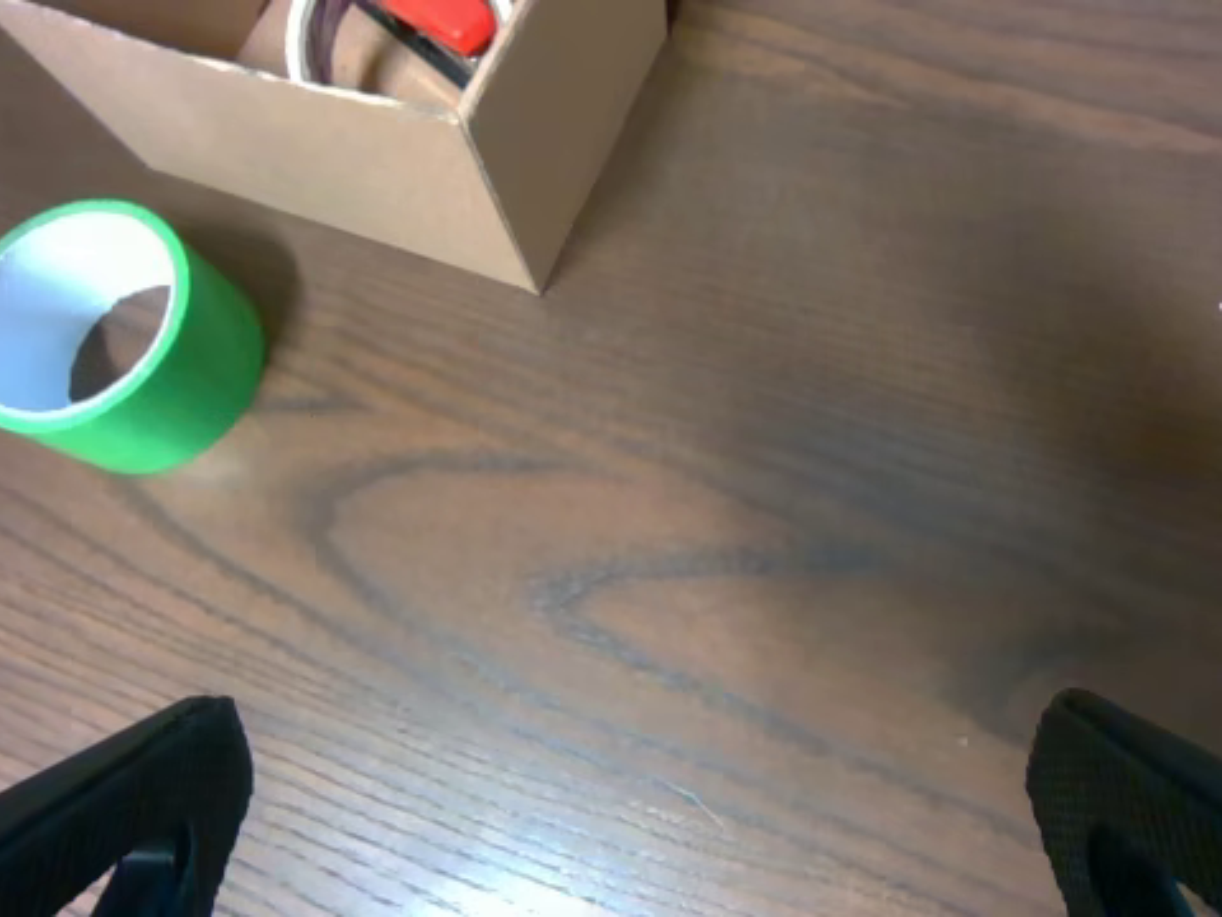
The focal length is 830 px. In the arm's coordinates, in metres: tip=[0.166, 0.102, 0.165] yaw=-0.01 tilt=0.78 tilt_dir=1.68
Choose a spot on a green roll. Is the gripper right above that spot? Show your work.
Green roll: pixel (95, 332)
Spot straight below the gripper: (697, 753)
Error right in the image ≈ -0.241 m
Error up in the image ≈ 0.159 m
Image right, in the arm's axes = (cos(yaw), sin(yaw)) = (cos(-0.01), sin(-0.01)) = (1.000, -0.010)
Image up, in the arm's axes = (-sin(yaw), cos(yaw)) = (0.010, 1.000)
Move = error right × image right + error up × image up = -0.241 × (1.000, -0.010) + 0.159 × (0.010, 1.000) = (-0.239, 0.161) m
Goal = tip + move = (0.166, 0.102) + (-0.239, 0.161) = (-0.073, 0.263) m
Length of the move = √((-0.239)² + 0.161²) = 0.288 m
Lined up (within 0.02 m)? 0.288 ≥ 0.02, so no
